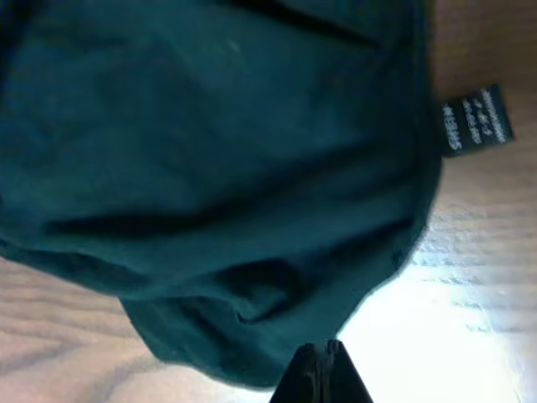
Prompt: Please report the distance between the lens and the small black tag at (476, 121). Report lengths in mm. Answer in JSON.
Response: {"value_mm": 147}

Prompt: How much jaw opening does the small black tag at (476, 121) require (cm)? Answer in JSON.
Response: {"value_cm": 2.2}

